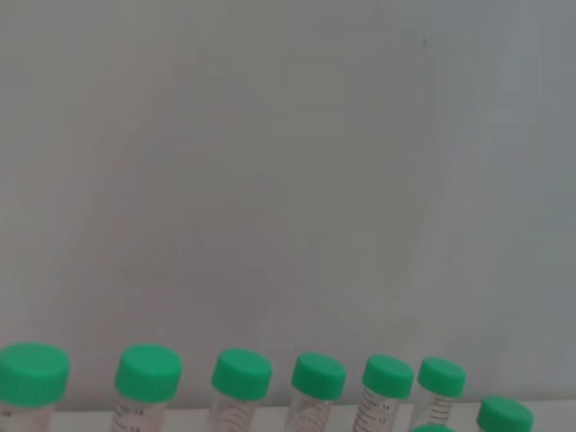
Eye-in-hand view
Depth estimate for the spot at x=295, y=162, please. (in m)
0.395 m

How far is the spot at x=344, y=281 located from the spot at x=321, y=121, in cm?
13.2 cm

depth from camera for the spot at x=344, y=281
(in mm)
442 mm

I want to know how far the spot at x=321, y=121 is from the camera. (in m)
0.392 m

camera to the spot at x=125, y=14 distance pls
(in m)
0.323 m

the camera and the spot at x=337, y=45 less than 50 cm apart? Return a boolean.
true

